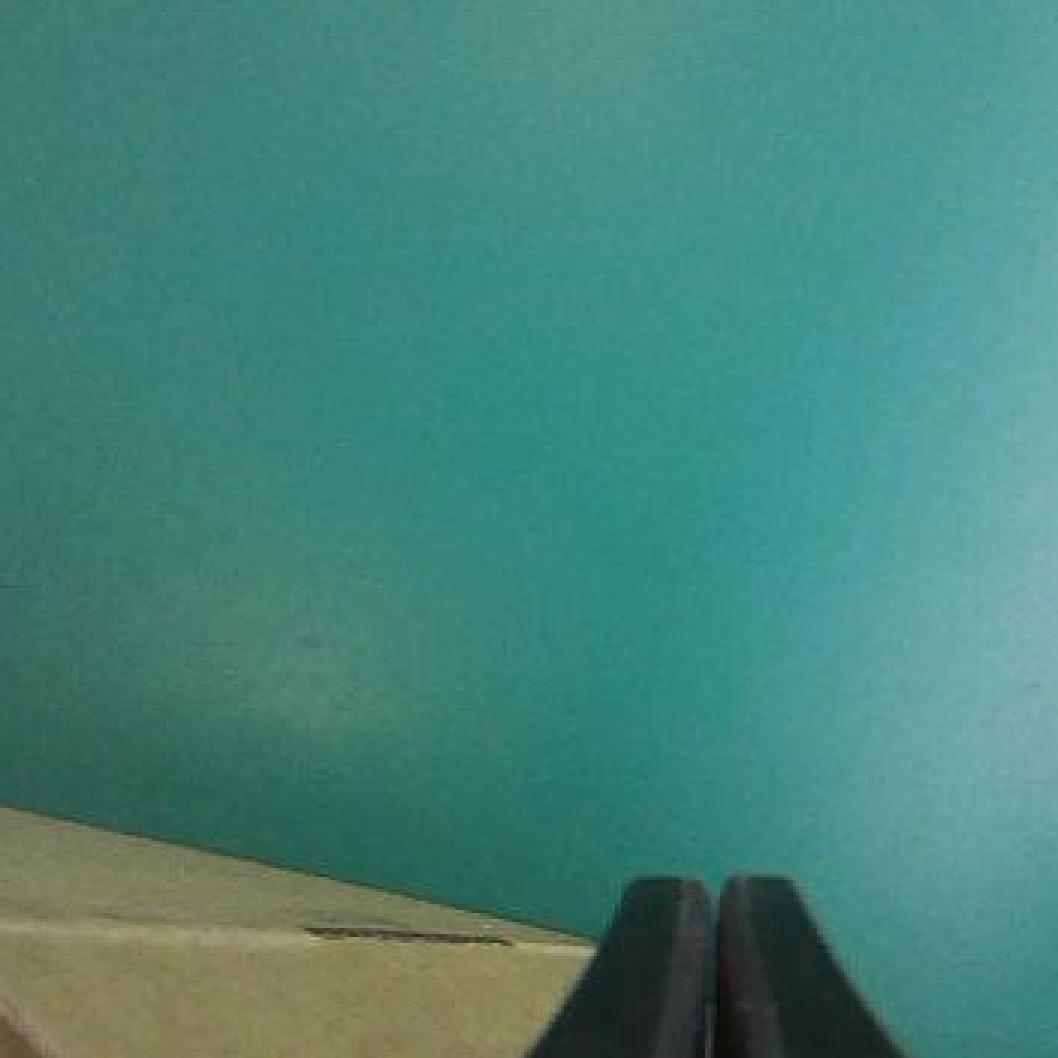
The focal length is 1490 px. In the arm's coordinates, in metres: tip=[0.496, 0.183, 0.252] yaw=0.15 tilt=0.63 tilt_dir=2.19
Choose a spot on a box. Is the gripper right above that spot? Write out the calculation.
Box: at (94, 1056)
Where the gripper would land: (971, 934)
Gap right in the image: about -0.055 m
Gap up in the image: about -0.008 m
Image right, in the arm's axes = (cos(yaw), sin(yaw)) = (cos(0.15), sin(0.15)) = (0.989, 0.149)
Image up, in the arm's axes = (-sin(yaw), cos(yaw)) = (-0.149, 0.989)
Move = gap right * image right + gap up * image up = -0.055 * (0.989, 0.149) + (-0.008) * (-0.149, 0.989) = (-0.053, -0.016) m
Goal = tip + move = (0.496, 0.183) + (-0.053, -0.016) = (0.443, 0.167) m
Distance to move = sqrt((-0.053)^2 + (-0.016)^2) = 0.055 m
Lined up (within 0.02 m)? 0.055 >= 0.02, so no
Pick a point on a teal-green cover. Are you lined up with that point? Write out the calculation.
Teal-green cover: at (941, 393)
Where the gripper would land: (971, 934)
Gap right in the image: about -0.004 m
Gap up in the image: about 0.103 m
Image right, in the arm's axes = (cos(yaw), sin(yaw)) = (cos(0.15), sin(0.15)) = (0.989, 0.149)
Image up, in the arm's axes = (-sin(yaw), cos(yaw)) = (-0.149, 0.989)
Move = gap right * image right + gap up * image up = -0.004 * (0.989, 0.149) + 0.103 * (-0.149, 0.989) = (-0.019, 0.101) m
Goal = tip + move = (0.496, 0.183) + (-0.019, 0.101) = (0.477, 0.284) m
Distance to move = sqrt((-0.019)^2 + 0.101^2) = 0.103 m
Lined up (within 0.02 m)? 0.103 >= 0.02, so no
